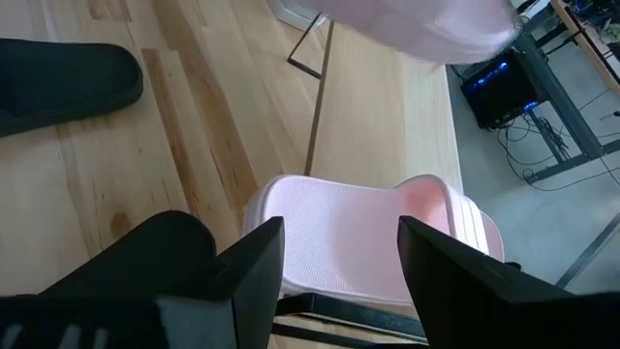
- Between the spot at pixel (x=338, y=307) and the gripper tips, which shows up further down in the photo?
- The spot at pixel (x=338, y=307).
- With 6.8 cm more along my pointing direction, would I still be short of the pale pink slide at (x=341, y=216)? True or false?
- True.
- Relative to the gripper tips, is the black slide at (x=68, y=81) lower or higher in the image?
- Higher.
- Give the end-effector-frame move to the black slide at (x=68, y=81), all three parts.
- 25 cm left, 4 cm up, 22 cm forward.
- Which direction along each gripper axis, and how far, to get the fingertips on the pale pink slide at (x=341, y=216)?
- 1 cm right, 5 cm down, 10 cm forward.
